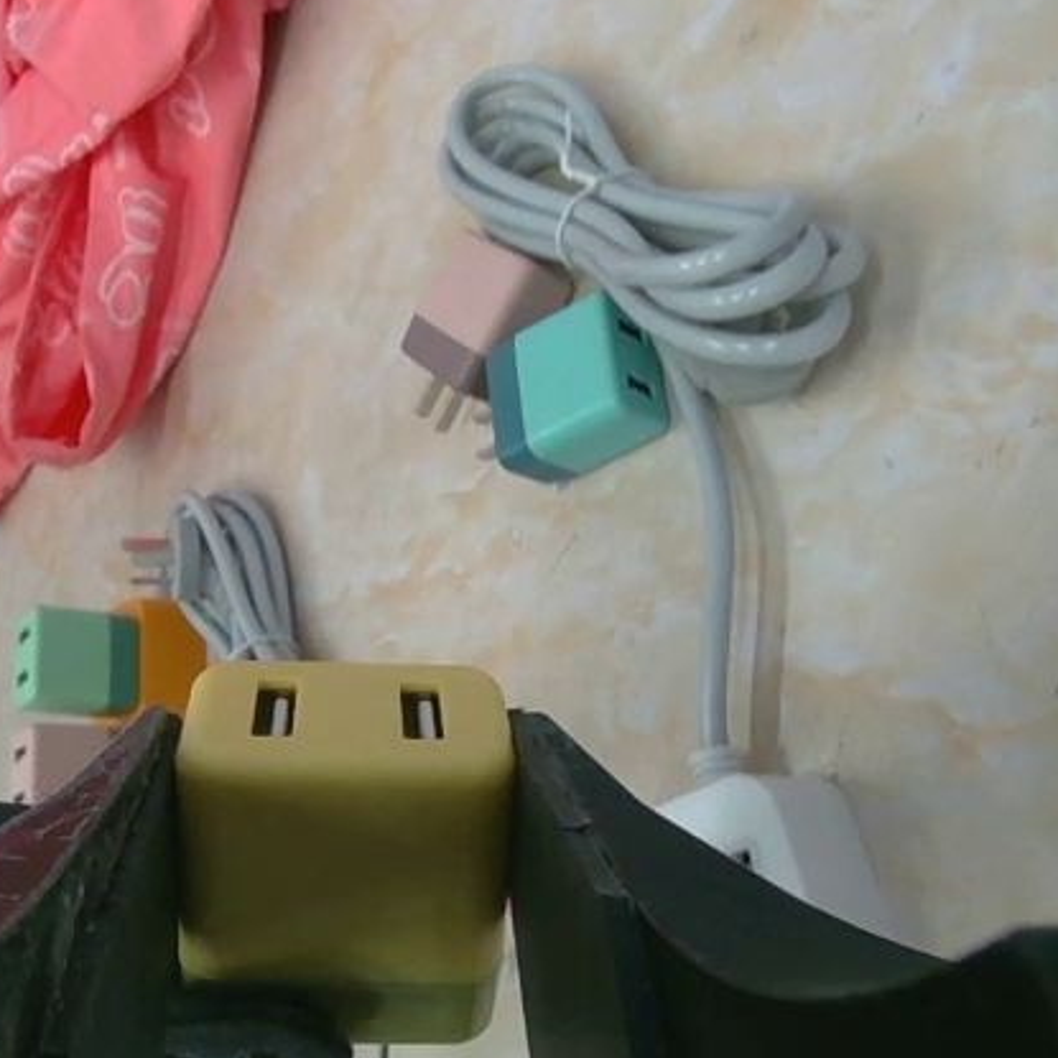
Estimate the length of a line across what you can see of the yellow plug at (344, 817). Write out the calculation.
Physical size ≈ 4.5 cm
Edges: (336, 1024), (350, 665)
Apparent size = √((350 − 336)² + (1024 − 665)²) = 359 px
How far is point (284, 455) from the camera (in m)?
0.464
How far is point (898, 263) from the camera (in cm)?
26.5
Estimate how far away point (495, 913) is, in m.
0.132
